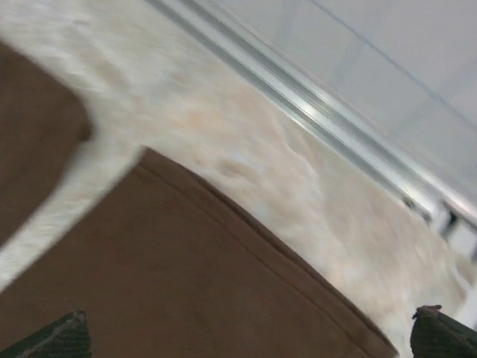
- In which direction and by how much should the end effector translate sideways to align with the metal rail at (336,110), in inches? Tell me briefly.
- Around 3.1 inches right.
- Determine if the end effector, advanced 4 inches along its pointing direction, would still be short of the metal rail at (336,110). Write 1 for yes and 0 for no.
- 1
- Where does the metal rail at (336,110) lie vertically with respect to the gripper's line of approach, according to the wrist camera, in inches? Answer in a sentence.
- You need 0.8 inches up.
